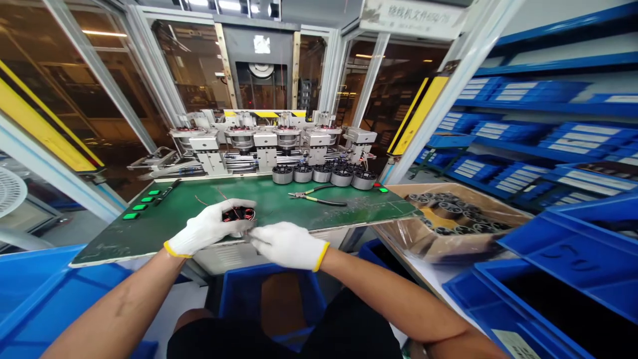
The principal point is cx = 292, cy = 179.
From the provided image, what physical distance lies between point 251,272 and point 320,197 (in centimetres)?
76.0

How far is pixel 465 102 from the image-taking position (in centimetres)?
192.8

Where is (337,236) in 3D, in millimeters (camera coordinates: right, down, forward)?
(237, 402, 824)

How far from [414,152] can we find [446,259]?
0.41 metres

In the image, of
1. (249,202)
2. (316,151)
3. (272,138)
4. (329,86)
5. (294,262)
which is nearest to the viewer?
(294,262)

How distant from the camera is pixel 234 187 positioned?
0.54 m

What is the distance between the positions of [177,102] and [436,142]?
2.55 metres

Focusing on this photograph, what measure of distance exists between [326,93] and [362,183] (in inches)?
34.99

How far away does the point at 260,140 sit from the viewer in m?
0.42

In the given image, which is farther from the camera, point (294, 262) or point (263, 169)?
point (263, 169)

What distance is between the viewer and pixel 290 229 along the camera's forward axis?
253mm

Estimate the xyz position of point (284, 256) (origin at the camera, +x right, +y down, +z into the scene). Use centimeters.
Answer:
(-1.2, 14.8, 22.6)

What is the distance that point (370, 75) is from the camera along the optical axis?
653 millimetres

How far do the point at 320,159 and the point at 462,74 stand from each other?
39.8cm

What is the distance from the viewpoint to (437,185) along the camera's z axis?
61.5 centimetres

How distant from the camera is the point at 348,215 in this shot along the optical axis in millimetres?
375

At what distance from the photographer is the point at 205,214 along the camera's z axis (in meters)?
0.27

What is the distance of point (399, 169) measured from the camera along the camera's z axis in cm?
53.4

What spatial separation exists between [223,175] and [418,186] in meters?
0.72

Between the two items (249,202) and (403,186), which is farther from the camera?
(403,186)

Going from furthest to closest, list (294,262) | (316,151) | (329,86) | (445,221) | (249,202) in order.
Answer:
(329,86), (445,221), (316,151), (249,202), (294,262)

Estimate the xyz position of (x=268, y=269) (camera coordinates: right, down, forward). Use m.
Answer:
(-0.135, 0.658, 0.858)

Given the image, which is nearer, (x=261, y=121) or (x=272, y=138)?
(x=272, y=138)
